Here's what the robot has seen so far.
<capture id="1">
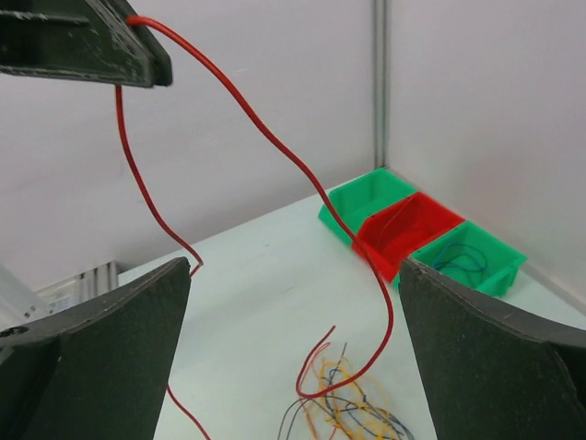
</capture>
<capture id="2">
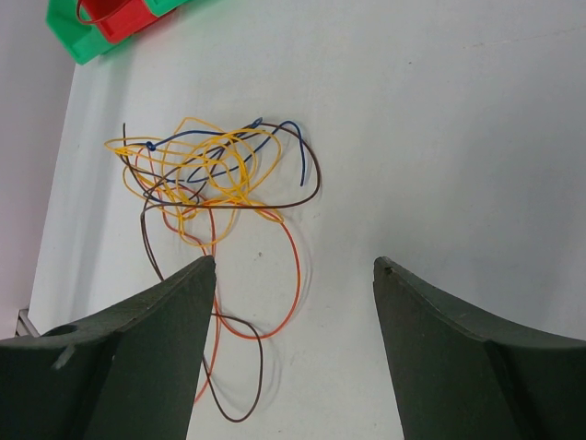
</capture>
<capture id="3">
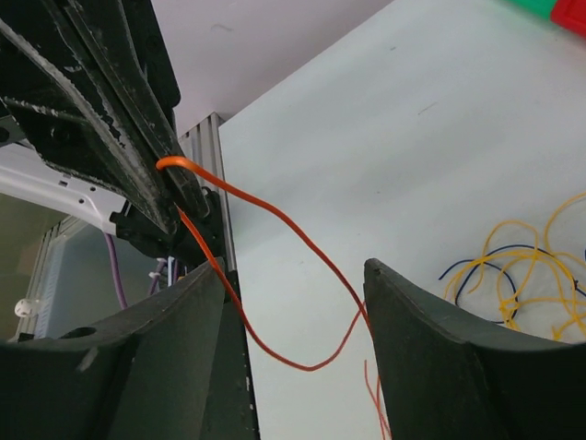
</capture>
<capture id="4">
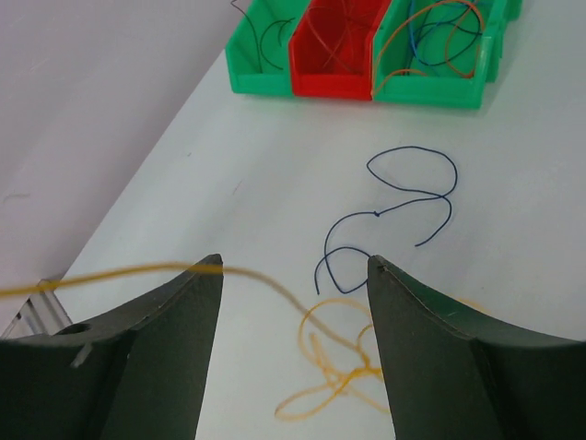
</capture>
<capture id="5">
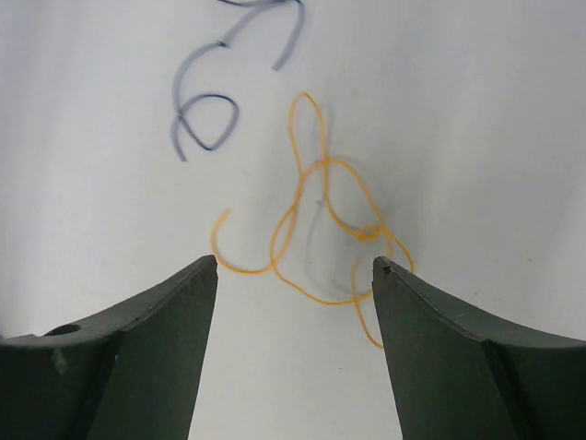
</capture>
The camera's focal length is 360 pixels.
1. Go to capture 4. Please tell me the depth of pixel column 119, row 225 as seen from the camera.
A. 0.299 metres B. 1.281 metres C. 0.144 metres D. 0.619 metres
D
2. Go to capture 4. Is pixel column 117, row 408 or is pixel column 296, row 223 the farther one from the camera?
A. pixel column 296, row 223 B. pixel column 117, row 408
A
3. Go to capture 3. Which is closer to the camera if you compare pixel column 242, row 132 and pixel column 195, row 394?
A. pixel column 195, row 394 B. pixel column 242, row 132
A
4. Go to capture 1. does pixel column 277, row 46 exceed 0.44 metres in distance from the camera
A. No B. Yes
B
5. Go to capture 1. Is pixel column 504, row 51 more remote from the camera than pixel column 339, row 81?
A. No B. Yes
A
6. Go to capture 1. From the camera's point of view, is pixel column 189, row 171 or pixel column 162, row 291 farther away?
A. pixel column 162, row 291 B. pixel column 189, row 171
B
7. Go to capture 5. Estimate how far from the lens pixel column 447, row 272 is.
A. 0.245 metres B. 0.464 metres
A
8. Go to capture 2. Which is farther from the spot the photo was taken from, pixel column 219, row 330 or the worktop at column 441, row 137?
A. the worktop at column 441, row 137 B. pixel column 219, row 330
B
